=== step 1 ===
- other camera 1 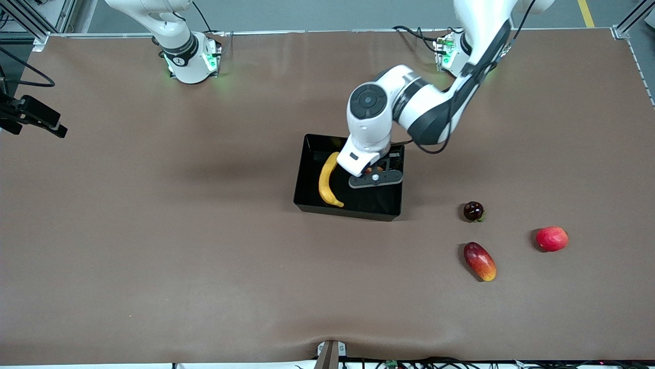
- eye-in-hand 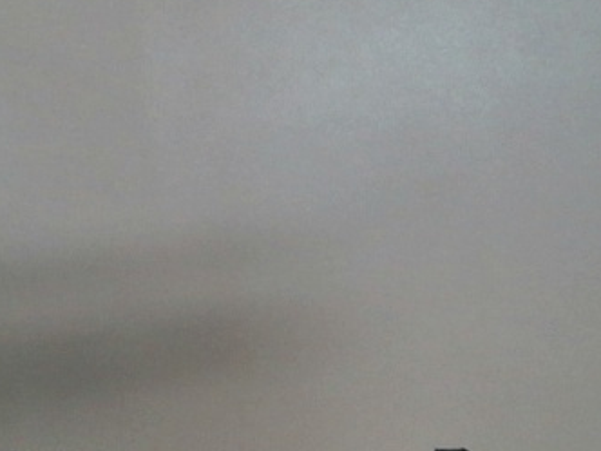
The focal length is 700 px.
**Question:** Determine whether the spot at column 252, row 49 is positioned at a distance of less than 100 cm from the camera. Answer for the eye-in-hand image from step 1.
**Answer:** yes

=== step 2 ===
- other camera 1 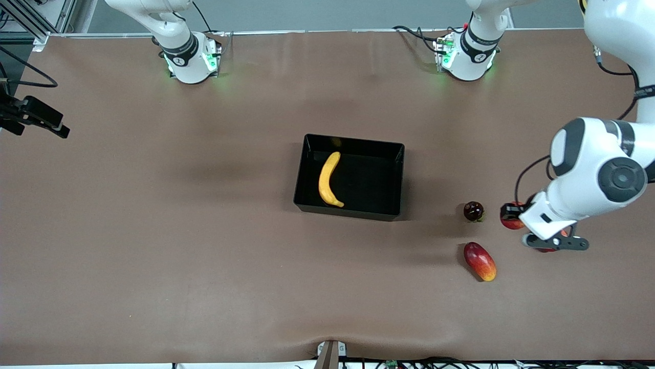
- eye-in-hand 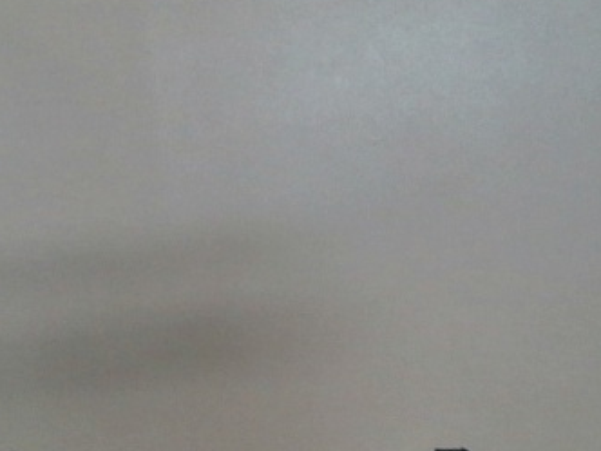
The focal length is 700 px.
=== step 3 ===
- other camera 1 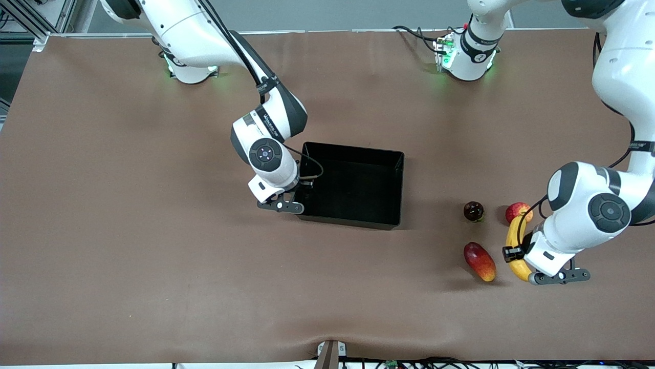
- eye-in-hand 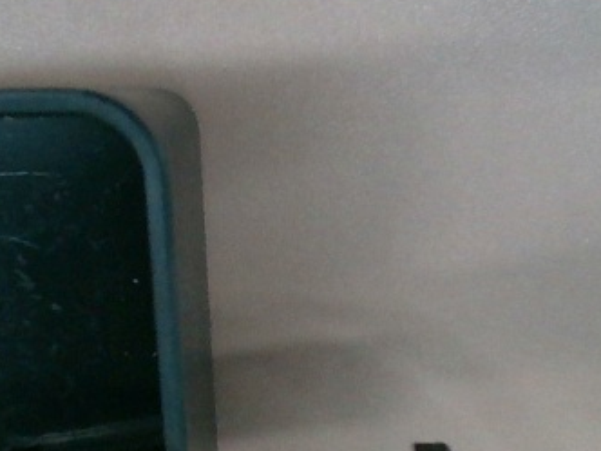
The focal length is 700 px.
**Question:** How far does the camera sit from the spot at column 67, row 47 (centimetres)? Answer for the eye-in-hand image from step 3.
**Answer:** 19.4

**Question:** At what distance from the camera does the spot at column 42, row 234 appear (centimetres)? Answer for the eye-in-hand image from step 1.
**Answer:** 63.9

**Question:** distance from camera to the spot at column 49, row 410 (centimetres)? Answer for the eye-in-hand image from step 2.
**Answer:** 66.0

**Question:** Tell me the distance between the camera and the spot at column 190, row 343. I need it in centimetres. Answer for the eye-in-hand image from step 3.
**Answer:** 17.2

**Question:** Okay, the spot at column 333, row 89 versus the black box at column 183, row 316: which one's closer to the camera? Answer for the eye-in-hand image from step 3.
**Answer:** black box at column 183, row 316

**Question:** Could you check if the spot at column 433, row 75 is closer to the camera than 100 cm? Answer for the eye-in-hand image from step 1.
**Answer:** yes

